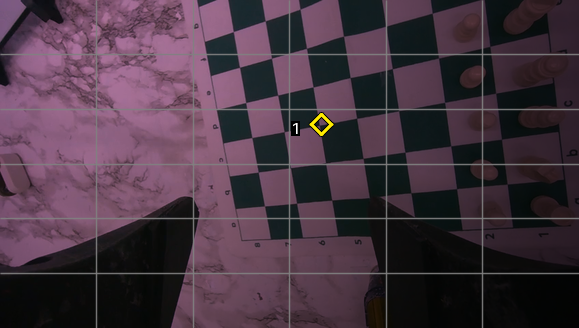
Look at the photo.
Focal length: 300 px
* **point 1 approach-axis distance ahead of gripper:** 13.4cm
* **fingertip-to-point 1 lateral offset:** 3.5cm right
